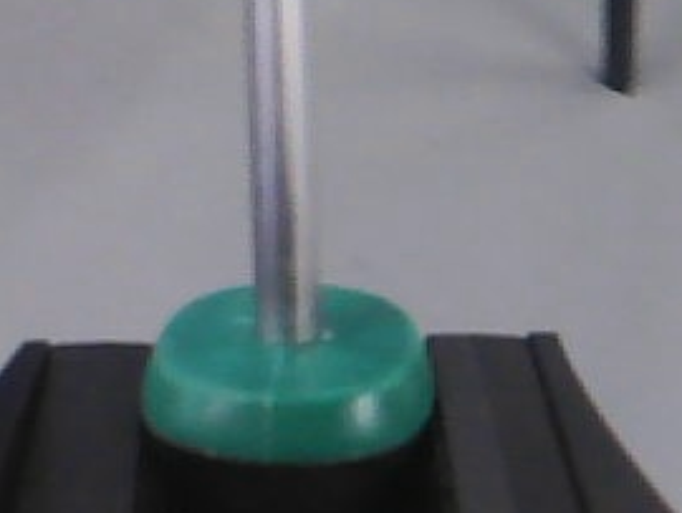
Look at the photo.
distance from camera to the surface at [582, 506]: 3.7 in.
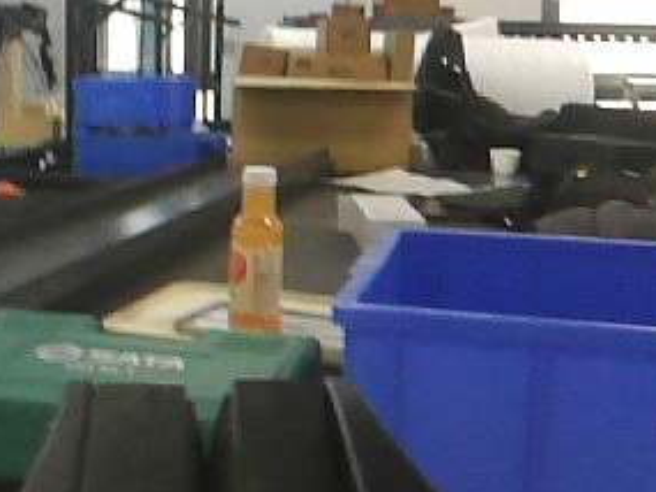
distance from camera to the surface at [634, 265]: 44.2 in.
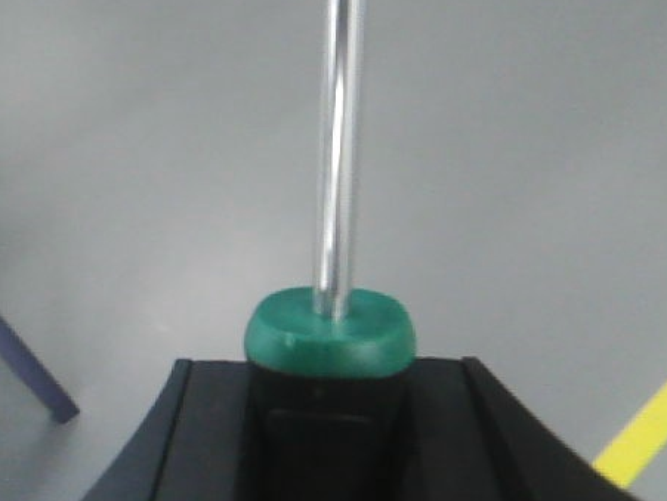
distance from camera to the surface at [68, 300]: 56.5 in.
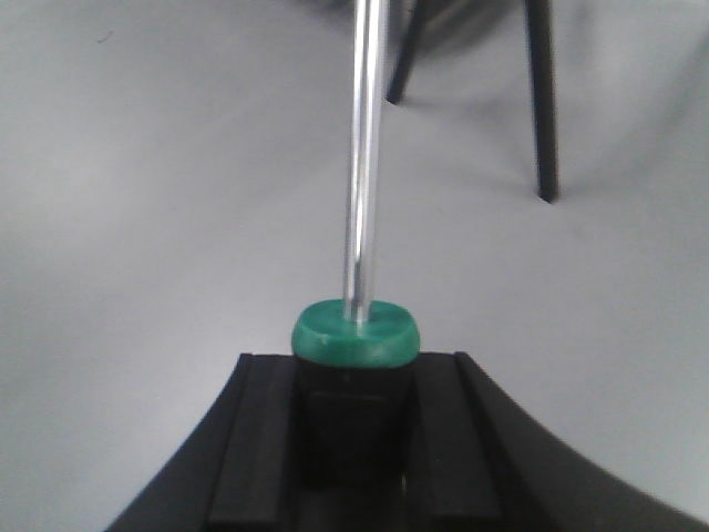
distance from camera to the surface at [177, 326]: 52.7 in.
